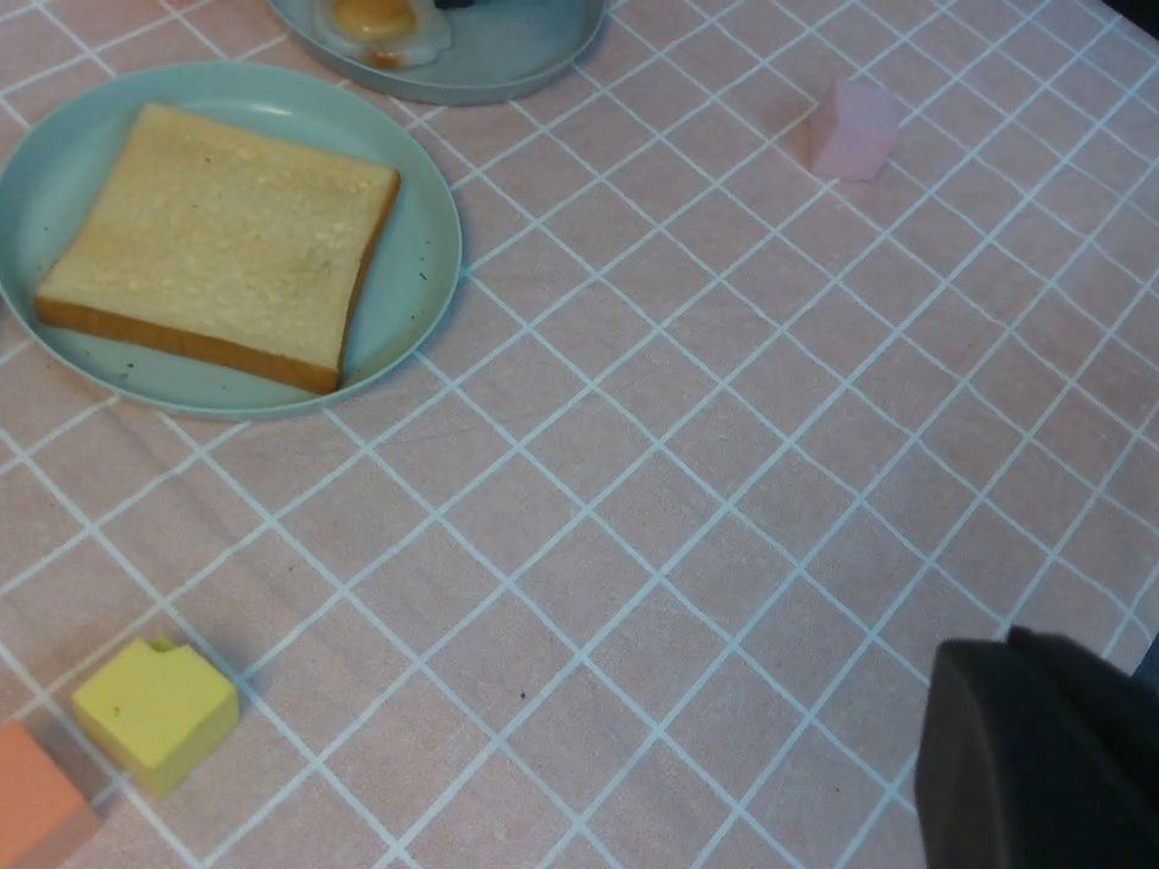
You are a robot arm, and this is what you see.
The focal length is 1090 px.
Query: Give the depth of the mint-green plate at (423,258) relative to the camera. Tell me briefly.
Result: Roughly 0.540 m.
Query: I'm wondering whether the yellow block at (156,715) is less wide than 0.1 m. Answer yes or no.
Result: yes
Query: Tell me: the yellow block at (156,715) or the desk at (646,482), which is nearer the camera? Tell me briefly.
Result: It's the yellow block.
